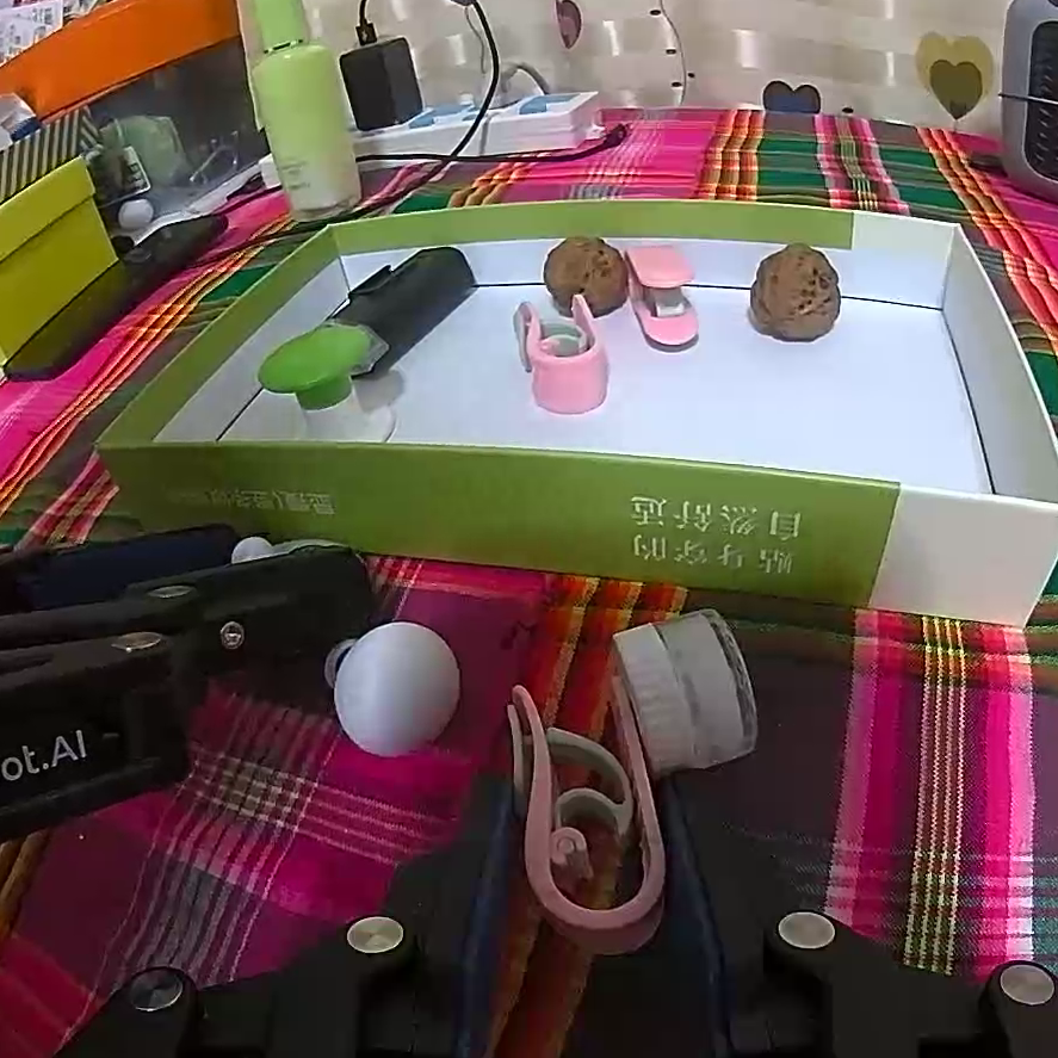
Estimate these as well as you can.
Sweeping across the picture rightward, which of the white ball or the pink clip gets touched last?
the pink clip
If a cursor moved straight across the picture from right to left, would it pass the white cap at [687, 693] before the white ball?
yes
